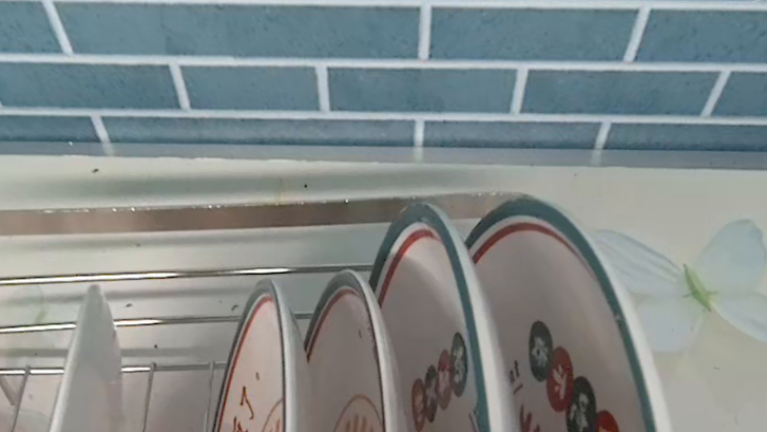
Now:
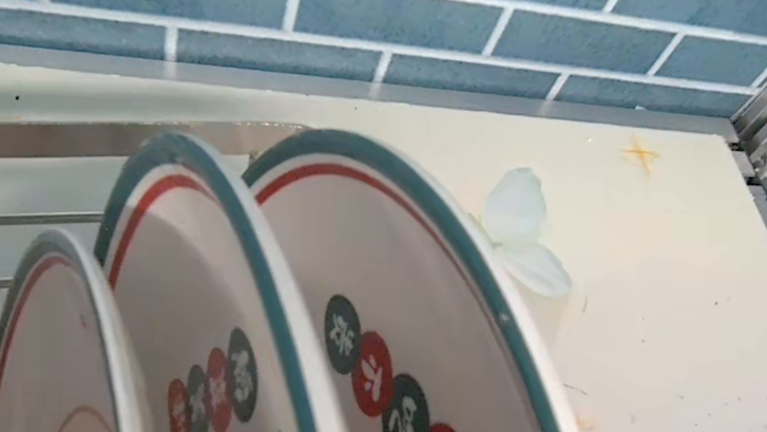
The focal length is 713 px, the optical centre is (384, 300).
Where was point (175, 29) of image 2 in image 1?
[422, 121]
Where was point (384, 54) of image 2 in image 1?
[603, 124]
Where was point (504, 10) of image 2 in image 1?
[721, 73]
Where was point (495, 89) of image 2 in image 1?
[718, 146]
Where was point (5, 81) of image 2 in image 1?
[297, 173]
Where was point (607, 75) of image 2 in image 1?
out of view
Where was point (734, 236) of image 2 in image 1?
out of view
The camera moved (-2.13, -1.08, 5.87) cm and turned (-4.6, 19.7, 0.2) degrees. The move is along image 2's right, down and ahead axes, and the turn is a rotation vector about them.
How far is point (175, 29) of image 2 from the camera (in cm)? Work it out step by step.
In image 1: (422, 121)
Lens distortion: small, but non-square pixels can throw off triangulation
Depth: about 38.9 cm
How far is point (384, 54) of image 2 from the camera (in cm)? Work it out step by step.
In image 1: (603, 124)
Lens distortion: small, but non-square pixels can throw off triangulation
Depth: about 43.1 cm
